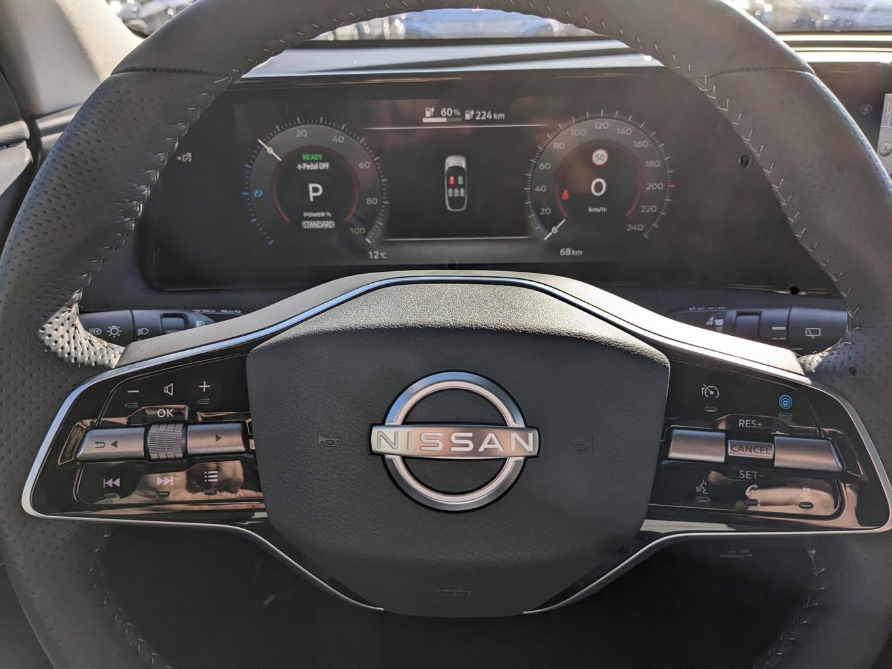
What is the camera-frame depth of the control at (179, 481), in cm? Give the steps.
Edge pixels: (73, 487), (257, 478)
Actual span across the line of sight ≈ 7.6 cm
Span in the image = √((257 - 73)² + (487 - 478)²) = 184 px
Focal length ≈ 700 px
Distance from the camera = focal length × actual span / span in the image = 700 × 7.6 / 184 = 28.9 cm
